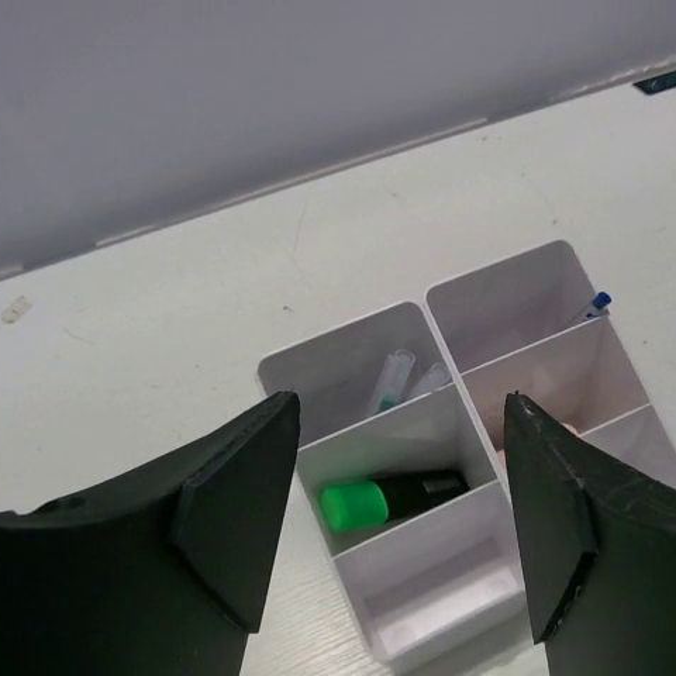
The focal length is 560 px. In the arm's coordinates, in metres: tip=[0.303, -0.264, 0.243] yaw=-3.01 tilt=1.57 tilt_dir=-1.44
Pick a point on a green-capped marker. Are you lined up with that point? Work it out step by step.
Green-capped marker: at (390, 496)
Going straight down, the gripper lands at: (430, 614)
Error right in the picture: about -0.021 m
Error up in the picture: about 0.050 m
Picture right, in the arm's axes = (cos(yaw), sin(yaw)) = (cos(-3.01), sin(-3.01)) = (-0.991, -0.131)
Picture up, in the arm's axes = (-sin(yaw), cos(yaw)) = (0.131, -0.991)
Move = error right * picture right + error up * picture up = -0.021 * (-0.991, -0.131) + 0.050 * (0.131, -0.991) = (0.027, -0.047) m
New position = tip + move = (0.303, -0.264) + (0.027, -0.047) = (0.330, -0.311) m
Length of the move = sqrt(0.027^2 + (-0.047)^2) = 0.054 m
Lined up (within 0.02 m)? 0.054 >= 0.02, so no
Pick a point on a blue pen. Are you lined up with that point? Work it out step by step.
Blue pen: at (599, 302)
Going straight down, the gripper lands at: (430, 614)
Error right in the picture: about 0.099 m
Error up in the picture: about 0.129 m
Picture right, in the arm's axes = (cos(yaw), sin(yaw)) = (cos(-3.01), sin(-3.01)) = (-0.991, -0.131)
Picture up, in the arm's axes = (-sin(yaw), cos(yaw)) = (0.131, -0.991)
Move = error right * picture right + error up * picture up = 0.099 * (-0.991, -0.131) + 0.129 * (0.131, -0.991) = (-0.081, -0.141) m
New position = tip + move = (0.303, -0.264) + (-0.081, -0.141) = (0.222, -0.405) m
Length of the move = sqrt((-0.081)^2 + (-0.141)^2) = 0.163 m
Lined up (within 0.02 m)? 0.163 >= 0.02, so no
